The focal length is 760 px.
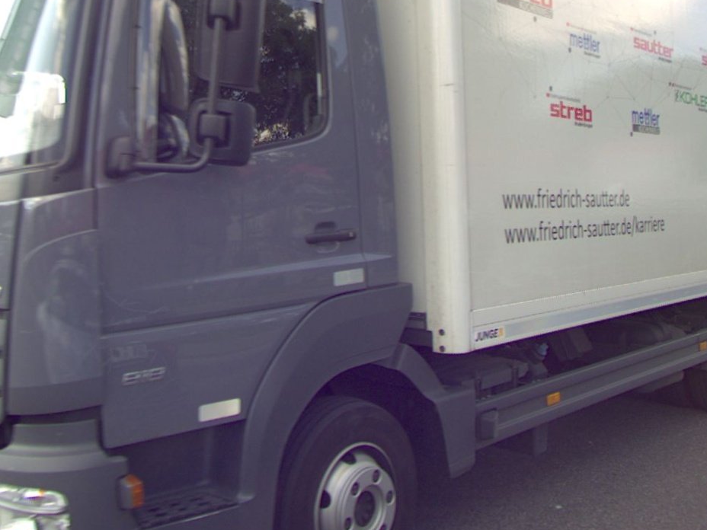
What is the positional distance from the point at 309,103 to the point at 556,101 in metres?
1.37

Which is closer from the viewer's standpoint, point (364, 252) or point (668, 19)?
point (364, 252)

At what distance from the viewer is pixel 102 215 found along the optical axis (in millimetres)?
2127

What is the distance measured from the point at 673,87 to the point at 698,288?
1194 millimetres

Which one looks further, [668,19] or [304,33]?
[668,19]

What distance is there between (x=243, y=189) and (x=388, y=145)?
0.88 metres

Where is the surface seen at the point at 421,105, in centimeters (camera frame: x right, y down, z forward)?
(28, -64, 323)

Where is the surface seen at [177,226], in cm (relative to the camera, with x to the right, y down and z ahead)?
(-54, -11, 230)

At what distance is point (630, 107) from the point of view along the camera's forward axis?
437 cm

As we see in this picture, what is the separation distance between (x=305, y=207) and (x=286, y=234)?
142mm

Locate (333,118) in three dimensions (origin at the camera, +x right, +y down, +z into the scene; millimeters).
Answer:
(-78, -532, 2858)

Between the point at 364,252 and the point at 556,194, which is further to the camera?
the point at 556,194

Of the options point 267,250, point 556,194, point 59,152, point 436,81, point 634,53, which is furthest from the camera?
point 634,53

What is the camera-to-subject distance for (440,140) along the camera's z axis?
3.19 metres

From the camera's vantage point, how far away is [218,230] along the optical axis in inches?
95.2

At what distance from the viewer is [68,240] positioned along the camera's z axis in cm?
200

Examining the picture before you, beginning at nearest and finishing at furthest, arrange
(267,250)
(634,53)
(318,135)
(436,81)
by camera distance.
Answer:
(267,250)
(318,135)
(436,81)
(634,53)

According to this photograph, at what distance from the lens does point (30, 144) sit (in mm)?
2112

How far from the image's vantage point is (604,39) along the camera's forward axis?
4125 mm

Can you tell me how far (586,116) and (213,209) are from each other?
7.59 ft

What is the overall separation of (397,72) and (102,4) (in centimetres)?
148

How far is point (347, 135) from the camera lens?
9.45 ft

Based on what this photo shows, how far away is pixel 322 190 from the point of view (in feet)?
9.12
